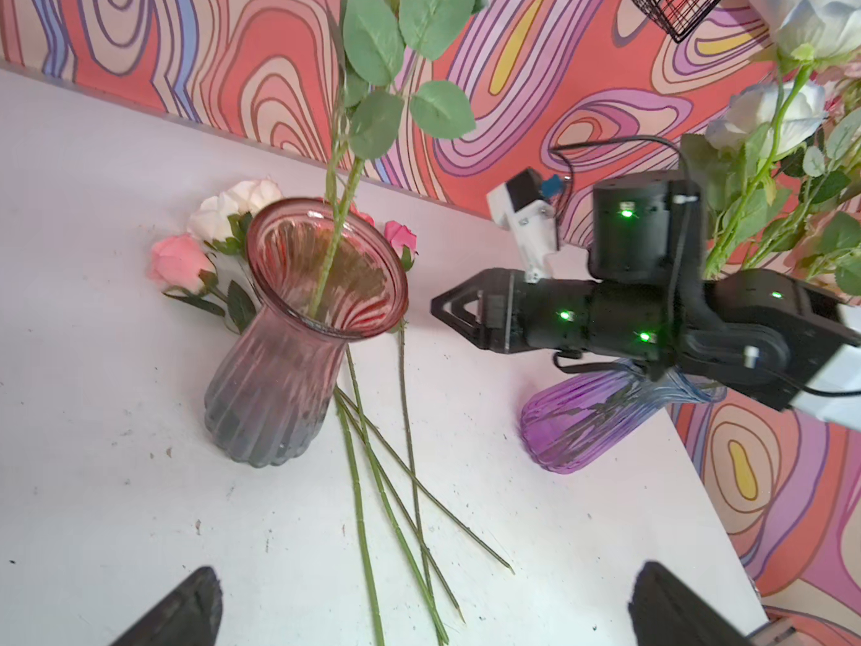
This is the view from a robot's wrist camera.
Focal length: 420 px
If the white bloom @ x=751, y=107 were slid straight up to the top edge of the photo, would it still be in the right half?
yes
Excluding the object nearer the left edge of the view, which one remains, the white bloom or the pink vase @ x=268, y=394?
the white bloom
If you traced a finger across the picture starting from its left side, would it hit the purple vase @ x=578, y=417 after the pink vase @ x=268, y=394?
yes
With the camera turning rightward, would whatever is at the centre of the current view leave the shot earlier or later than the purple vase @ x=578, y=417?
earlier
Rebuilding this photo as paper cutout layers, should the purple vase @ x=578, y=417 be placed behind the white bloom?
yes
